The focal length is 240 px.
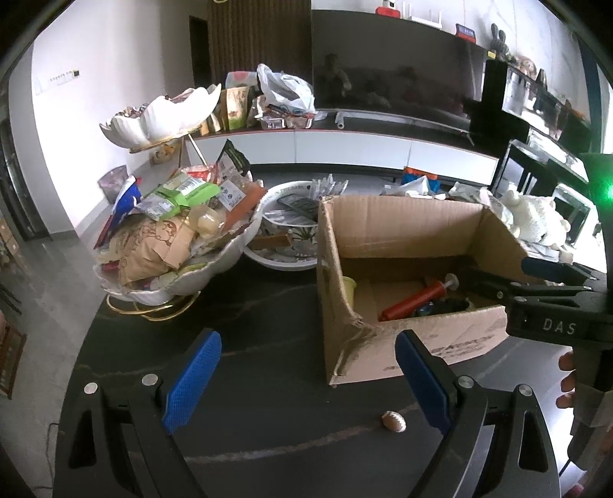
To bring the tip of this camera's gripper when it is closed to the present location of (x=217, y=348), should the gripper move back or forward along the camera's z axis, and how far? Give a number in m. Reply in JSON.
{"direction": "back", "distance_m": 0.025}

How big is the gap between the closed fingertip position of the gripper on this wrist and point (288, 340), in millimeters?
174

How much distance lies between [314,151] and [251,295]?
1092mm

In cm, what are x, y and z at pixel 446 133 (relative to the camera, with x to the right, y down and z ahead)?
(98.4, -94.1, 126.1)

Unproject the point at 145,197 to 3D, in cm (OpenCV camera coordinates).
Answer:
(-24.2, -10.4, 28.2)

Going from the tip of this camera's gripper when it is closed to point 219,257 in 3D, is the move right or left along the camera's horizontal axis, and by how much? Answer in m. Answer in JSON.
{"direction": "left", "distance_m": 0.092}

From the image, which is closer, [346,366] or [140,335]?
[346,366]

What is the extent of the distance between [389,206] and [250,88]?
4.629 feet

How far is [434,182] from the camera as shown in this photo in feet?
1.237

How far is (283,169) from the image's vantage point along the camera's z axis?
1.293 m

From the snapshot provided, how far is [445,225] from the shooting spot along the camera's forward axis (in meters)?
0.251

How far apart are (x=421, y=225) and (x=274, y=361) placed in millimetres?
240

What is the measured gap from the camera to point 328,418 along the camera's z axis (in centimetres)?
22.2

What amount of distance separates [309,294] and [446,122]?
1.622 metres

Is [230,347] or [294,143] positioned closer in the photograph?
[230,347]

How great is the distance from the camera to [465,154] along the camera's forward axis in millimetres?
1064

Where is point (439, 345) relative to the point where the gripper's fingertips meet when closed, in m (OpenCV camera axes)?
(0.115, 0.033, 0.043)

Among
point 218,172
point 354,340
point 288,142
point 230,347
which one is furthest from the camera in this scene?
point 288,142

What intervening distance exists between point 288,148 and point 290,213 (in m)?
0.992

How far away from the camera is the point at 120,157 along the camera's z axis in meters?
1.575

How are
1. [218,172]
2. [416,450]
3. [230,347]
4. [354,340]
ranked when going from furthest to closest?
[218,172], [230,347], [416,450], [354,340]

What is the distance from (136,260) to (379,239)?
27.5cm

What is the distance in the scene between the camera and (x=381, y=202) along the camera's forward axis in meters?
0.237

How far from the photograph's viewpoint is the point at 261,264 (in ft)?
1.259

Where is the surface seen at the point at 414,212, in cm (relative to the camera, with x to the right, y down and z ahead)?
(12.1, -6.1, 24.3)

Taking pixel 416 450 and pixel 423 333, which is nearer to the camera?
pixel 423 333

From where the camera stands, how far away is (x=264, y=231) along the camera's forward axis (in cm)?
36.8
